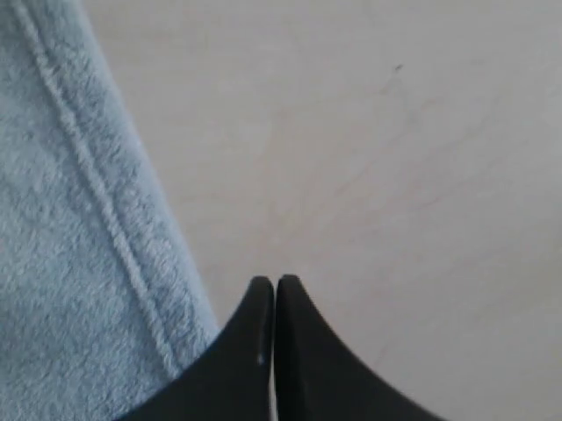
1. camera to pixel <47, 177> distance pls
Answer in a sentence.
Looking through the camera, pixel <47, 177> is about 16.2 cm away.
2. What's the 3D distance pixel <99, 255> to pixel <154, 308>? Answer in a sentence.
Taking depth into account, pixel <99, 255> and pixel <154, 308> are 2.9 cm apart.
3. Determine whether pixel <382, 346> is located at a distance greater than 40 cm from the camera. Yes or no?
no
